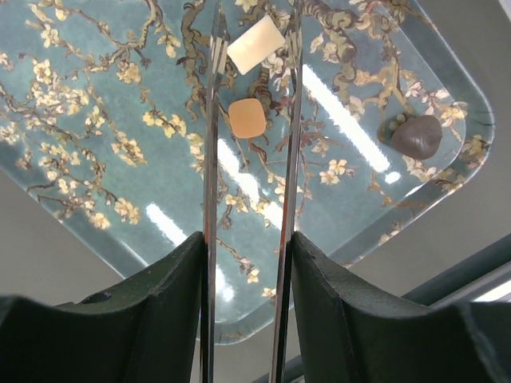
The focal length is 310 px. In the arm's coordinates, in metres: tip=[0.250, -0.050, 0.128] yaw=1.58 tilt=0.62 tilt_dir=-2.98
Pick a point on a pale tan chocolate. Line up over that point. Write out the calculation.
Pale tan chocolate: pixel (247, 117)
Going straight down, the gripper lands at: (263, 185)
Error right in the image: about -0.012 m
Error up in the image: about 0.054 m
Image right, in the arm's axes = (cos(yaw), sin(yaw)) = (cos(1.58), sin(1.58)) = (-0.009, 1.000)
Image up, in the arm's axes = (-sin(yaw), cos(yaw)) = (-1.000, -0.009)
Move = error right * image right + error up * image up = -0.012 * (-0.009, 1.000) + 0.054 * (-1.000, -0.009) = (-0.054, -0.012) m
Target = tip + move = (0.250, -0.050) + (-0.054, -0.012) = (0.196, -0.062) m
Distance to move = sqrt((-0.054)^2 + (-0.012)^2) = 0.055 m
Lined up before moving (within 0.02 m)? 0.055 >= 0.02, so no
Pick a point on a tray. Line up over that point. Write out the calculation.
Tray: pixel (104, 77)
Going straight down, the gripper lands at: (263, 185)
Error right in the image: about -0.124 m
Error up in the image: about 0.082 m
Image right, in the arm's axes = (cos(yaw), sin(yaw)) = (cos(1.58), sin(1.58)) = (-0.009, 1.000)
Image up, in the arm's axes = (-sin(yaw), cos(yaw)) = (-1.000, -0.009)
Move = error right * image right + error up * image up = -0.124 * (-0.009, 1.000) + 0.082 * (-1.000, -0.009) = (-0.081, -0.125) m
Target = tip + move = (0.250, -0.050) + (-0.081, -0.125) = (0.169, -0.175) m
Distance to move = sqrt((-0.081)^2 + (-0.125)^2) = 0.149 m
Lined up before moving (within 0.02 m)? 0.149 >= 0.02, so no
